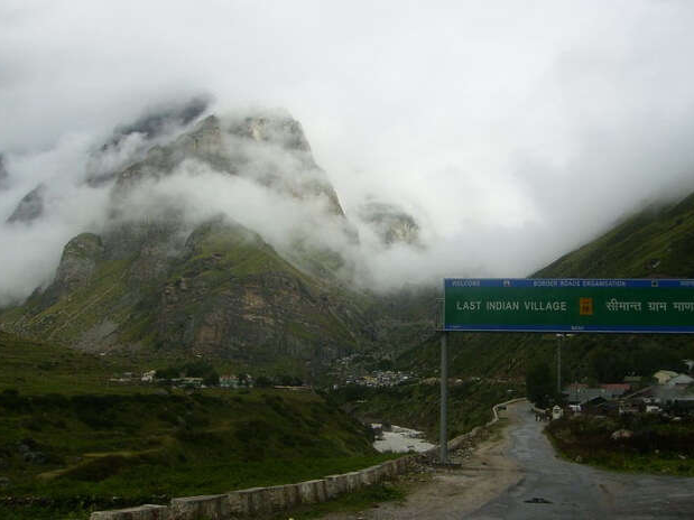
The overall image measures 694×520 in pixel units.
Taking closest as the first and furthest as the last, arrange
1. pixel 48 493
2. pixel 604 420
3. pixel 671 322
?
1. pixel 48 493
2. pixel 671 322
3. pixel 604 420

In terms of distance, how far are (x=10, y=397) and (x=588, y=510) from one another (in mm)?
67159

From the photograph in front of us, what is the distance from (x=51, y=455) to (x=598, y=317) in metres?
42.2

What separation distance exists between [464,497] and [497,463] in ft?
50.7

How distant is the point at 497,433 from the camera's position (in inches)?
2702

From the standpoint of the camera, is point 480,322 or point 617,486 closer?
point 617,486

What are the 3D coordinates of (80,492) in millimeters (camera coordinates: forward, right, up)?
(24398, -9609, -8381)

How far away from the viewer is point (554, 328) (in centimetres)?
3680

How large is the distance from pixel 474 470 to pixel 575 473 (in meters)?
4.88

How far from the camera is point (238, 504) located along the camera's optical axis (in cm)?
1855

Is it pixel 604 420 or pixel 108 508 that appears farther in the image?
pixel 604 420

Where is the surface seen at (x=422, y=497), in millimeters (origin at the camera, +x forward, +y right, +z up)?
(24401, 2701, -8526)

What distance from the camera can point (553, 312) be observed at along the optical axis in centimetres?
3708

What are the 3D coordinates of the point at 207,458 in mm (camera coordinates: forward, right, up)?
(63445, -13007, -18630)

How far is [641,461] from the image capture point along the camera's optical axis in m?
34.1

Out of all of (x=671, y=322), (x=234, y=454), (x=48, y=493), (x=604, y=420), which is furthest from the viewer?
(x=234, y=454)

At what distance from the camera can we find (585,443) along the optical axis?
47.1m

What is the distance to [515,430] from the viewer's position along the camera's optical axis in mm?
71759

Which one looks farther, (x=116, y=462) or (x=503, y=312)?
(x=116, y=462)

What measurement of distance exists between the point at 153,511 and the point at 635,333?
28537mm

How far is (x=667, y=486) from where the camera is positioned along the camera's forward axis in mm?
25283

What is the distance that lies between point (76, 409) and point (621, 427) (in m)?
57.5

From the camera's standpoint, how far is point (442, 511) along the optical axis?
21215 millimetres
